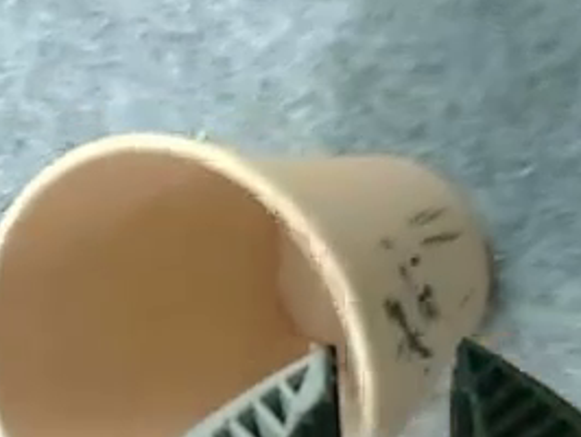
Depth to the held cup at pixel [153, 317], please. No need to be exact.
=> It's about 8 inches away.
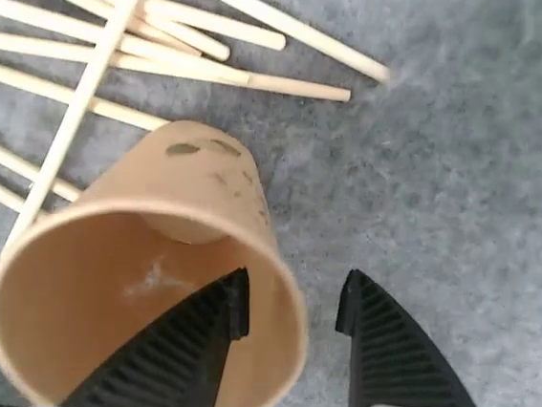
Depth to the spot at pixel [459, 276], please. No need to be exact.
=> It's about 8 inches away.
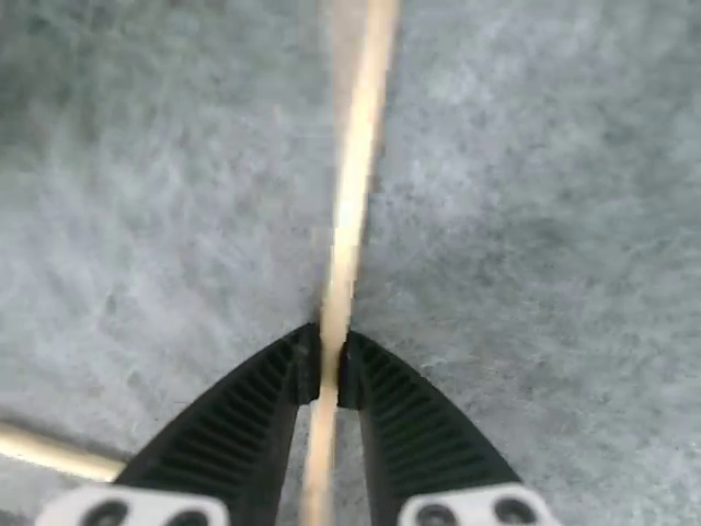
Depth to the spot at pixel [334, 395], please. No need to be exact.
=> It's about 5 inches away.
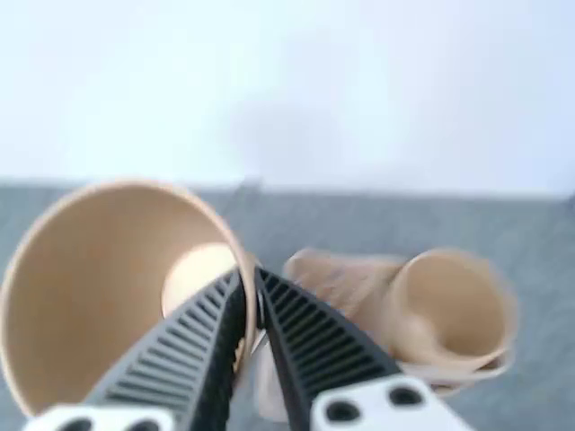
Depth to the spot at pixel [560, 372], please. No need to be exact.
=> It's about 18 inches away.
